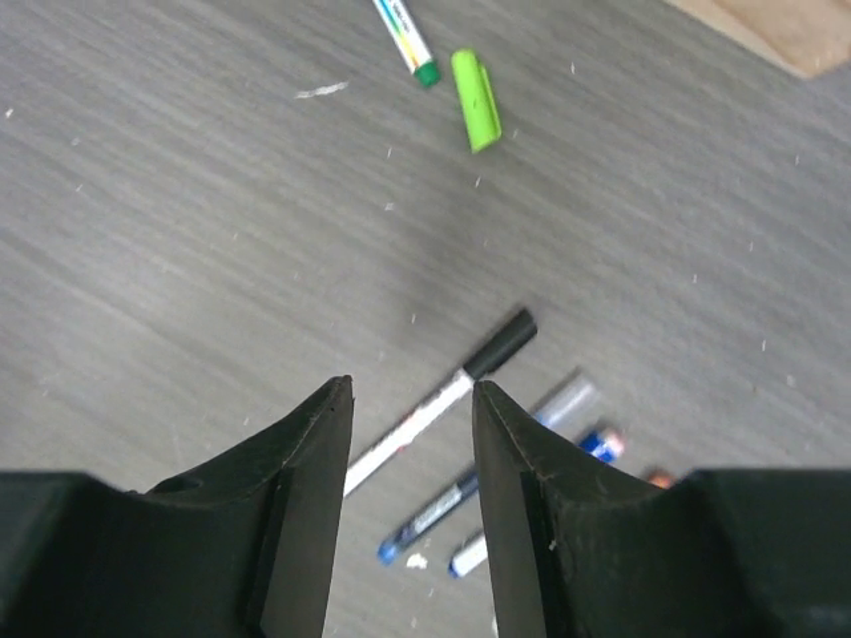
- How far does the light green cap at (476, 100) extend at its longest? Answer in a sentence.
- The estimate for the length of the light green cap at (476, 100) is 4.1 centimeters.
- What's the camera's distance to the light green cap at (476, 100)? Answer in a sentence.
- In camera coordinates, the light green cap at (476, 100) has a depth of 22.4 centimeters.
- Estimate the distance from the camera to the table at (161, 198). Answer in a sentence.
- The estimated depth of the table at (161, 198) from the camera is 25.6 centimeters.
